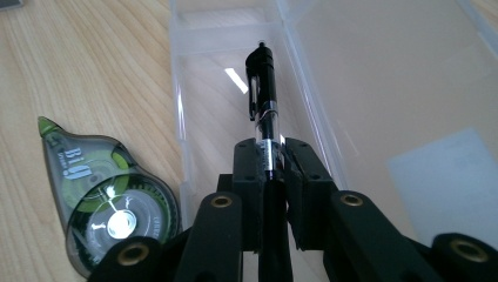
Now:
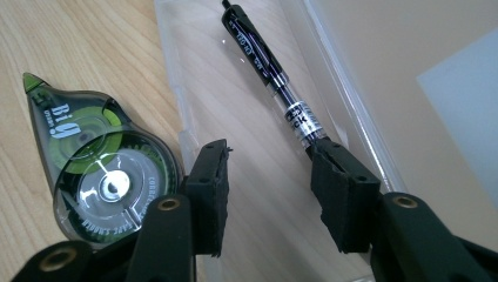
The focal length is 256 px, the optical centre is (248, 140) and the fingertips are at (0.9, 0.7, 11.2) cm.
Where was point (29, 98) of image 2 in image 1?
[44, 140]
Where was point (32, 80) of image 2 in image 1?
[46, 123]
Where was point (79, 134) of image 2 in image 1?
[90, 175]
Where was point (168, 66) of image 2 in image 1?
[177, 114]
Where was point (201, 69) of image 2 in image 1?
[205, 121]
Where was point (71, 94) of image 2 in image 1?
[83, 138]
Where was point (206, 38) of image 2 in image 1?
[211, 90]
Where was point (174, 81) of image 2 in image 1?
[182, 131]
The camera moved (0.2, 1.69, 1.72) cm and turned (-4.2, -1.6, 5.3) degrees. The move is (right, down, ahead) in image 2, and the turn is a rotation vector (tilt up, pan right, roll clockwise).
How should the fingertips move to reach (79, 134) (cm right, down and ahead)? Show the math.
Same point in image 1: (90, 175)
Lens distortion: small
Without the rotation = (90, 175) rotated by (4.2, 1.6, -5.3) degrees = (104, 169)
Shift in y = 169 − 134 = 35 px
Pixels from centre = 169 − 140 = 29 px
Depth = (focal length × move down − pixels from centre × move ahead) / shift = (256 × 1.69 − 29 × 1.72) / 35 = (432.64 − 49.88) / 35 = 382.76 / 35 = 10.9 cm
Right of the camera = (x − centre x) × depth / focal length = (79 − 248) × 10.9 / 256 = -7.2 cm
Down from the camera = (y − centre y) × depth / focal length = (134 − 140) × 10.9 / 256 = -0.3 cm
Offset = (right, down, depth) − fingertips = (-7.2, -0.3, 10.9) − (0.9, 0.7, 11.2) = (-8.1, -1.0, -0.3) cm
Is that point where the fingertips would close? no
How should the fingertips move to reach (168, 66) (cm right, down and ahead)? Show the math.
Same point in image 1: (177, 114)
Lens distortion: small
Without the rotation = (177, 114) rotated by (4.2, 1.6, -5.3) degrees = (181, 102)
Shift in y = 102 − 66 = 36 px
Pixels from centre = 102 − 140 = -38 px
Depth = (focal length × move down − pixels from centre × move ahead) / shift = (256 × 1.69 − (-38) × 1.72) / 36 = (432.64 − (-65.36)) / 36 = 498 / 36 = 13.8 cm
Right of the camera = (x − centre x) × depth / focal length = (168 − 248) × 13.8 / 256 = -4.3 cm
Down from the camera = (y − centre y) × depth / focal length = (66 − 140) × 13.8 / 256 = -4.0 cm
Offset = (right, down, depth) − fingertips = (-4.3, -4.0, 13.8) − (0.9, 0.7, 11.2) = (-5.2, -4.7, 2.6) cm
Is that point where the fingertips would close? no
